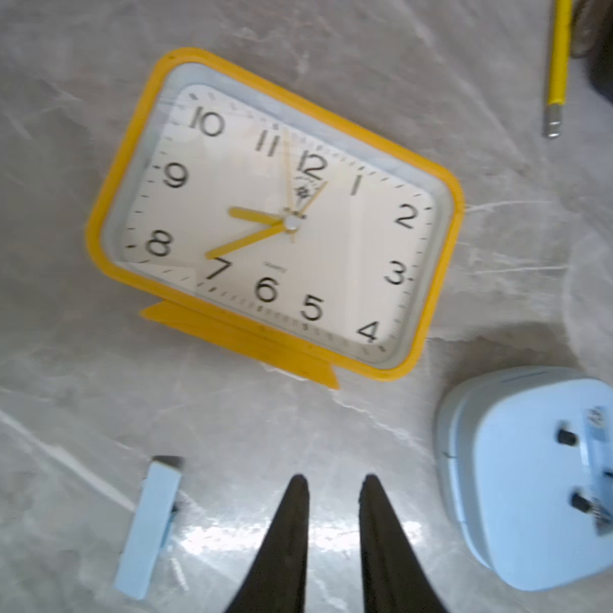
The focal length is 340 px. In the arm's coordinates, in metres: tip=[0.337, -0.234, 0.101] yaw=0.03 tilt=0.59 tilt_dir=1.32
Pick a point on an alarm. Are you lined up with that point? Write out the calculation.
Alarm: at (538, 477)
Spot straight below the gripper: (302, 420)
Error right in the image: about 0.109 m
Error up in the image: about -0.021 m
Image right, in the arm's axes = (cos(yaw), sin(yaw)) = (cos(0.03), sin(0.03)) = (1.000, 0.030)
Image up, in the arm's axes = (-sin(yaw), cos(yaw)) = (-0.030, 1.000)
Move = error right * image right + error up * image up = 0.109 * (1.000, 0.030) + (-0.021) * (-0.030, 1.000) = (0.110, -0.018) m
New position = tip + move = (0.337, -0.234) + (0.110, -0.018) = (0.447, -0.252) m
Length of the move = sqrt(0.110^2 + (-0.018)^2) = 0.111 m
Lined up (within 0.02 m)? 0.111 >= 0.02, so no
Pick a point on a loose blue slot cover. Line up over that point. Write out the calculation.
Loose blue slot cover: at (148, 525)
Spot straight below the gripper: (302, 420)
Error right in the image: about -0.075 m
Error up in the image: about -0.045 m
Image right, in the arm's axes = (cos(yaw), sin(yaw)) = (cos(0.03), sin(0.03)) = (1.000, 0.030)
Image up, in the arm's axes = (-sin(yaw), cos(yaw)) = (-0.030, 1.000)
Move = error right * image right + error up * image up = -0.075 * (1.000, 0.030) + (-0.045) * (-0.030, 1.000) = (-0.074, -0.047) m
New position = tip + move = (0.337, -0.234) + (-0.074, -0.047) = (0.263, -0.281) m
Length of the move = sqrt((-0.074)^2 + (-0.047)^2) = 0.088 m
Lined up before moving (within 0.02 m)? 0.088 >= 0.02, so no
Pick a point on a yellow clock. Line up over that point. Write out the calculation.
Yellow clock: at (274, 213)
Spot straight below the gripper: (302, 420)
Error right in the image: about -0.016 m
Error up in the image: about 0.095 m
Image right, in the arm's axes = (cos(yaw), sin(yaw)) = (cos(0.03), sin(0.03)) = (1.000, 0.030)
Image up, in the arm's axes = (-sin(yaw), cos(yaw)) = (-0.030, 1.000)
Move = error right * image right + error up * image up = -0.016 * (1.000, 0.030) + 0.095 * (-0.030, 1.000) = (-0.019, 0.095) m
New position = tip + move = (0.337, -0.234) + (-0.019, 0.095) = (0.318, -0.139) m
Length of the move = sqrt((-0.019)^2 + 0.095^2) = 0.097 m
Lined up before moving (within 0.02 m)? 0.097 >= 0.02, so no
